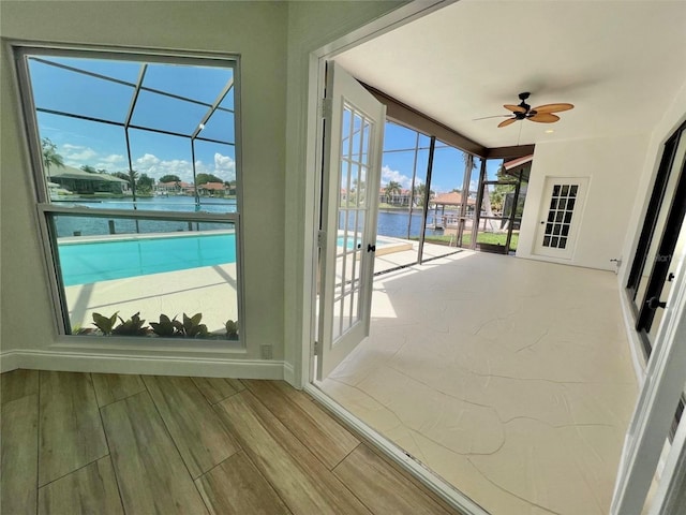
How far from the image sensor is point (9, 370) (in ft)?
6.20

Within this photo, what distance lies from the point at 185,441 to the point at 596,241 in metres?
7.58

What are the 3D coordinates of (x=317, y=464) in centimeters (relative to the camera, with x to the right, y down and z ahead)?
(-12, 101, 135)

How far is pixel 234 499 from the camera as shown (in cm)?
118

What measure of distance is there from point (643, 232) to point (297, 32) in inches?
216

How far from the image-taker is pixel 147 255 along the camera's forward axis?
205 cm

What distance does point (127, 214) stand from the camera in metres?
1.79

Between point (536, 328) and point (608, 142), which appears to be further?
point (608, 142)

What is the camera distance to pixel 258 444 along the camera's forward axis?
144cm

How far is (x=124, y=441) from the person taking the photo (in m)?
1.42

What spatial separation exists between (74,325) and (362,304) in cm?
215

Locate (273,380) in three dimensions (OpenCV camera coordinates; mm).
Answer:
(-486, 863, 1938)

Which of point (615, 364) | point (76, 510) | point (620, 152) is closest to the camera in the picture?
point (76, 510)

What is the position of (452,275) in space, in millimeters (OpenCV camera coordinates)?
(1988, 320, 4988)

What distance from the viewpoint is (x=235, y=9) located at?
5.04ft

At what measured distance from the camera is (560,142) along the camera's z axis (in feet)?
19.8

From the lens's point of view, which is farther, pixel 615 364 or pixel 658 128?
pixel 658 128

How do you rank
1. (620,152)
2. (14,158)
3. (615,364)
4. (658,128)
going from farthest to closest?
(620,152)
(658,128)
(615,364)
(14,158)

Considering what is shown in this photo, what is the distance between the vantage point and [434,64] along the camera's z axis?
2.97 meters

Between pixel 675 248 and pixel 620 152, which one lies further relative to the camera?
pixel 620 152

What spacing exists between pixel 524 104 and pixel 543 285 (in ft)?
9.15

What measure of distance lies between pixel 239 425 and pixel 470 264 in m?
5.54

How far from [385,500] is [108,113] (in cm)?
267
